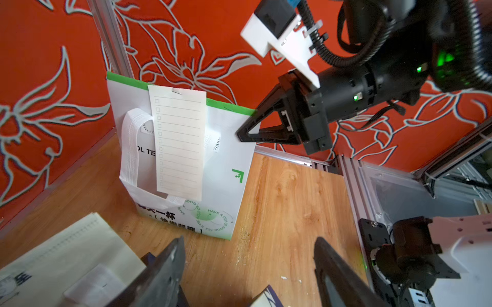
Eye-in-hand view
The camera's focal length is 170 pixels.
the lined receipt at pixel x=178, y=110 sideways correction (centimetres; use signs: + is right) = -9
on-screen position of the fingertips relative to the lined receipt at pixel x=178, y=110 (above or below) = below
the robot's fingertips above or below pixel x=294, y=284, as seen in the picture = above
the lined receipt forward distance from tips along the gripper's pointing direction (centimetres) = 15
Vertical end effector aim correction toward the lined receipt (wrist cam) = up
